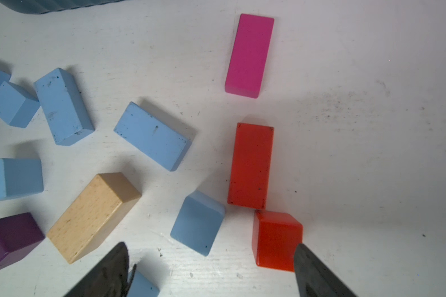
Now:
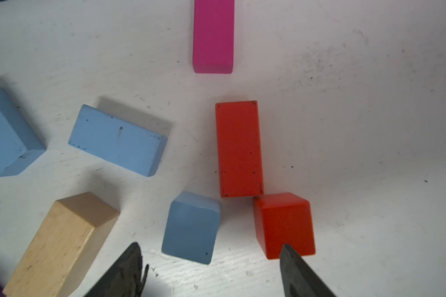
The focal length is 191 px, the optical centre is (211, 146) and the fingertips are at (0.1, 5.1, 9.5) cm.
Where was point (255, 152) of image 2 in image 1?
[264, 171]
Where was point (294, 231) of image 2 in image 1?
[285, 248]
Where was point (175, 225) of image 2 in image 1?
[184, 217]
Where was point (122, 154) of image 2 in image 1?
[153, 149]
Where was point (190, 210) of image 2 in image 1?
[199, 207]
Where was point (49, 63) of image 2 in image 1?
[109, 62]
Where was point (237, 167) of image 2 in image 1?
[245, 180]
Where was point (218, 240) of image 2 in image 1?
[217, 239]
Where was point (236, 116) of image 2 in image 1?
[253, 137]
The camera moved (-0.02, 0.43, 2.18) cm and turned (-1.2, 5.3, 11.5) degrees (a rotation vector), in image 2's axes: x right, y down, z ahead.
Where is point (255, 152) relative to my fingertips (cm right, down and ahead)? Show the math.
Match in image 1: (264, 171)
Lens distortion: small
With the camera's turn undone = (264, 171) rotated by (1.2, -5.3, -11.5) degrees = (249, 157)
Shift in x = 249 - 255 = -6 px, too small to triangulate
Estimated depth ≈ 12.8 cm
Right of the camera = (x - centre x) × depth / focal length = (255 - 211) × 12.8 / 191 = 2.9 cm
Down from the camera = (y - centre y) × depth / focal length = (152 - 146) × 12.8 / 191 = 0.4 cm
Offset = (right, down, depth) - fingertips = (2.9, 0.4, 12.8) - (0.1, 5.1, 9.5) = (2.8, -4.7, 3.3) cm
Between the fingers? no
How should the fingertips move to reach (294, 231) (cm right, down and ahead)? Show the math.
Match in image 1: (285, 248)
Lens distortion: small, but non-square pixels can throw off triangulation
Estimated depth ≈ 11.4 cm
Right of the camera ≈ 5.0 cm
Down from the camera ≈ 4.7 cm
Offset = (right, down, depth) - fingertips = (5.0, 4.7, 11.4) - (0.1, 5.1, 9.5) = (4.9, -0.4, 1.9) cm
Between the fingers? no
